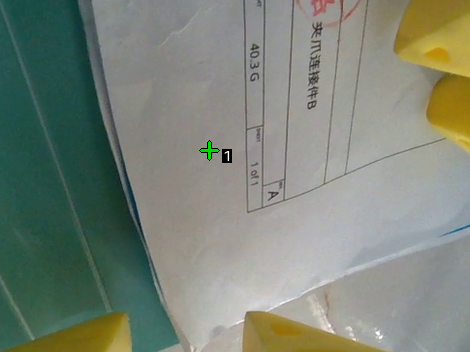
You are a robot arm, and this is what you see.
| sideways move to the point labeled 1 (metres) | 0.005 to the right |
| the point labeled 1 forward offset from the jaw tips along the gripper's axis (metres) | 0.018 |
